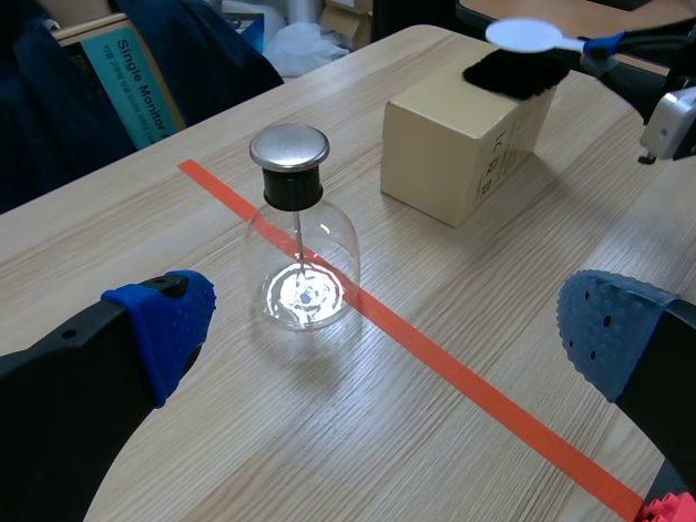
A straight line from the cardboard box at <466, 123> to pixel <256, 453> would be 30.9 centimeters long.
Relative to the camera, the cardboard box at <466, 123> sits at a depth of 37.4 centimeters.
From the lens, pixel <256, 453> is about 29.3 centimeters away.
